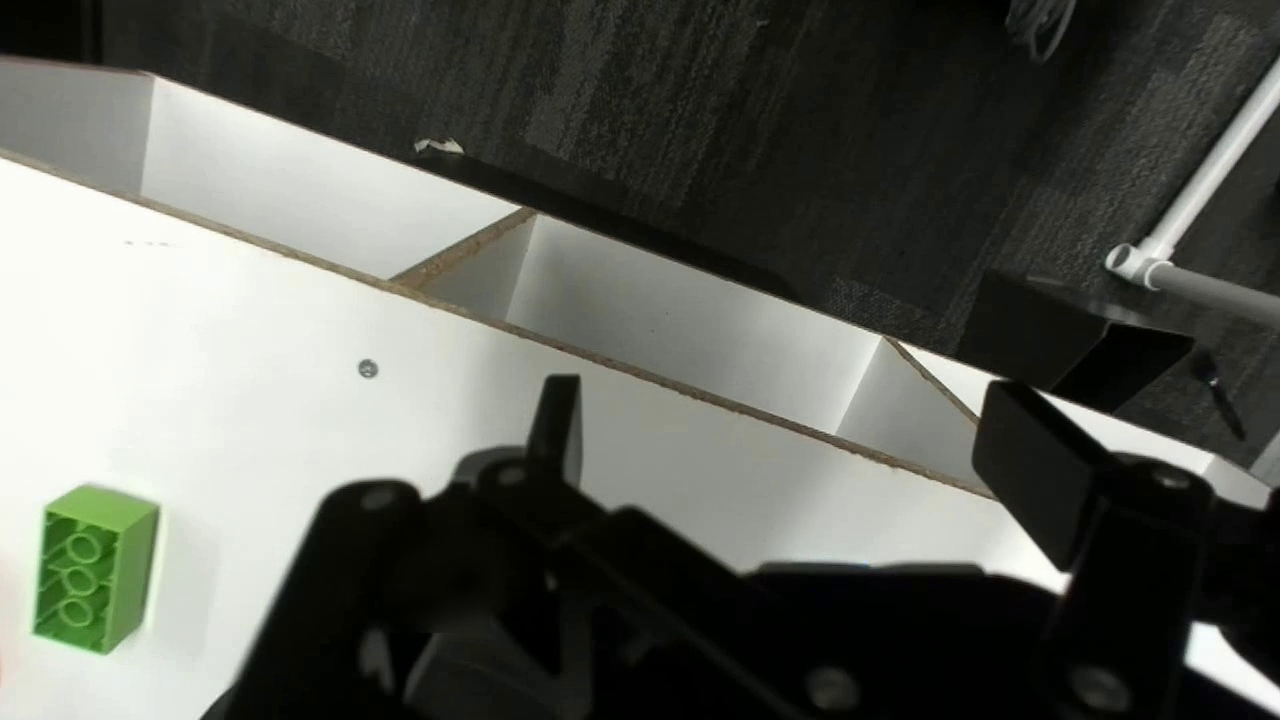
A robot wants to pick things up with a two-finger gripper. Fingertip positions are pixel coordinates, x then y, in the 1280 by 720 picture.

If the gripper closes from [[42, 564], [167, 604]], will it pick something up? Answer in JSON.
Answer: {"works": true}

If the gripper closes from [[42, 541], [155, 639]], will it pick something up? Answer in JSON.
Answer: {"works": true}

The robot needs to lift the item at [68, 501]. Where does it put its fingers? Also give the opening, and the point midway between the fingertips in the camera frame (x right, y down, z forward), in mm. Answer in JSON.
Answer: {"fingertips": [[66, 465], [139, 647]], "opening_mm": 88, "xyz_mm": [-228, 84, 311]}

